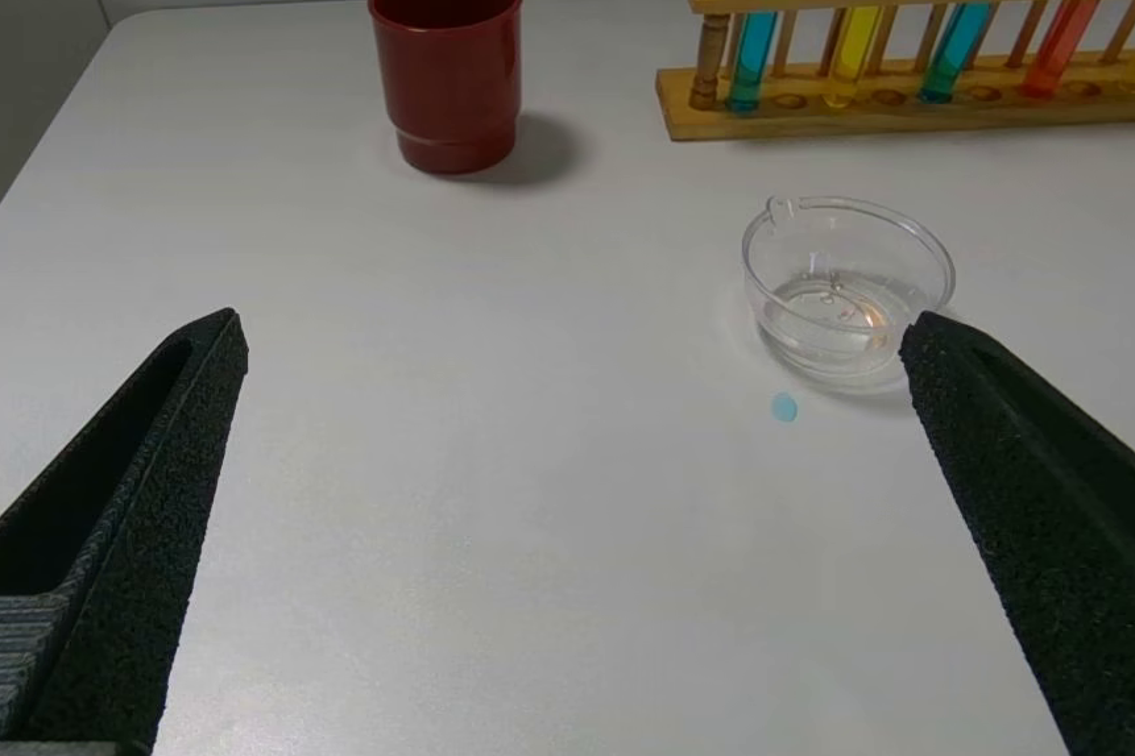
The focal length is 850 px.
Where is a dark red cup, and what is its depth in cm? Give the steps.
Pixel: (446, 63)
Endpoints: (380, 70), (521, 70)
Apparent size = 521 - 380 = 141 px
True size ≈ 7.5 cm
Depth = focal length * true size / apparent size = 850 * 7.5 / 141 = 45.2 cm
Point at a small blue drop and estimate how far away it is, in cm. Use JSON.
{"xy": [783, 407], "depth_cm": 36.2}
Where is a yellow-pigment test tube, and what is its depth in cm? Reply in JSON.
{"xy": [853, 45], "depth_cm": 49.0}
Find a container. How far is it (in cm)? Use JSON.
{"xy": [845, 206], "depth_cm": 40.4}
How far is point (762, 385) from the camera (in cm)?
37.2
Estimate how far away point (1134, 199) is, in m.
0.453
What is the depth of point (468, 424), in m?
0.361
